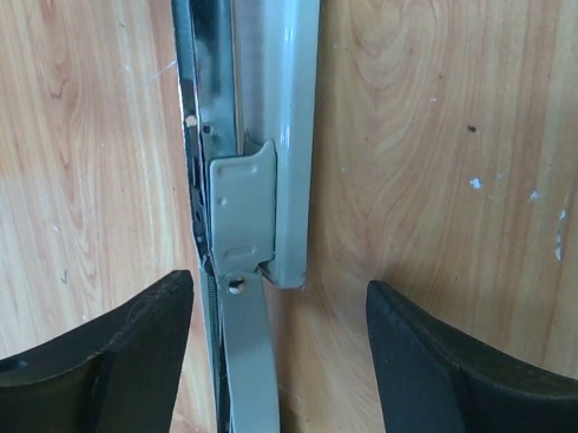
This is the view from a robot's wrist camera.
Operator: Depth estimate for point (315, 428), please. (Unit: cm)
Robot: 19.2
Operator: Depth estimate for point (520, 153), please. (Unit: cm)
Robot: 11.4
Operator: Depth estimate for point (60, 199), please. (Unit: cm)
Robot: 29.0
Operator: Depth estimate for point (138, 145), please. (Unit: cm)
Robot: 21.8
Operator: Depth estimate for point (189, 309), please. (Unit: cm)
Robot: 14.3
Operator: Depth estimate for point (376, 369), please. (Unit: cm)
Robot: 12.9
